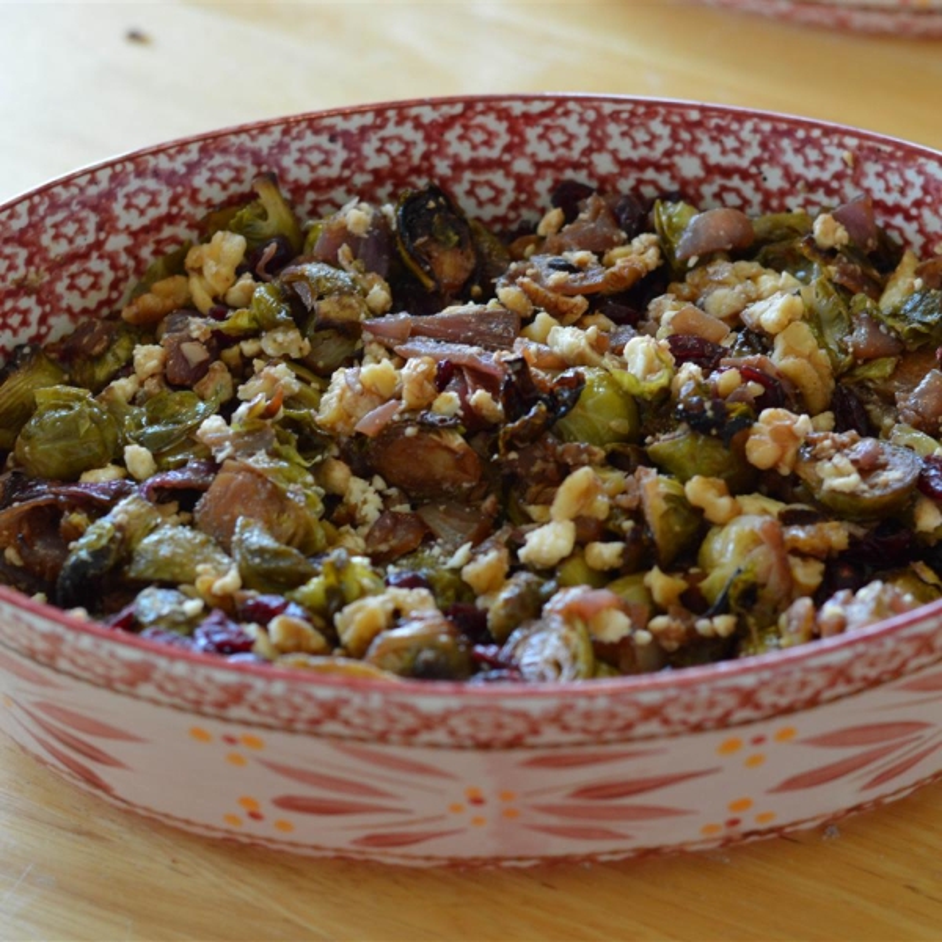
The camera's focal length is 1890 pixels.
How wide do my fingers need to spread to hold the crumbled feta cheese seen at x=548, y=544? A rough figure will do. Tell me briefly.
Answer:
Close to 1 cm.
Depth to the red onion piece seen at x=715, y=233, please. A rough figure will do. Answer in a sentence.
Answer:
It's about 55 cm away.
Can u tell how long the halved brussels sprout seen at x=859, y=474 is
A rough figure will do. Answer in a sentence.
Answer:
I'd put the halved brussels sprout seen at x=859, y=474 at 3 cm.
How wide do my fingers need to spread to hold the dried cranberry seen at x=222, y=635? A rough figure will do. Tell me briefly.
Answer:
1 cm
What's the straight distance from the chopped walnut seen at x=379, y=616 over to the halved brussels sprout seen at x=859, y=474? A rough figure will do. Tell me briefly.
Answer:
~13 cm
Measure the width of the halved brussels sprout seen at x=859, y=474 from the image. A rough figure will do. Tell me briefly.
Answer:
About 2 cm.
